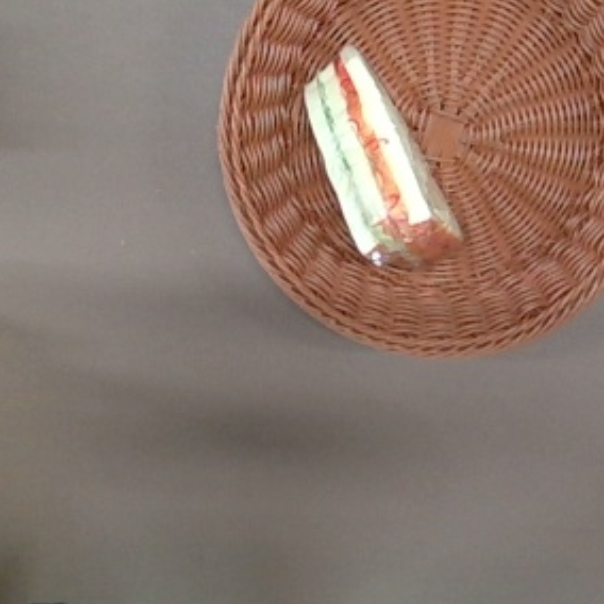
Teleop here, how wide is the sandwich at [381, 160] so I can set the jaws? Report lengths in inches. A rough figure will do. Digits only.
2
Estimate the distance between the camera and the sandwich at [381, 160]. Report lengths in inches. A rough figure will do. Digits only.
19
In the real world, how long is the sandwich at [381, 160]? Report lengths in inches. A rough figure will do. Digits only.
6
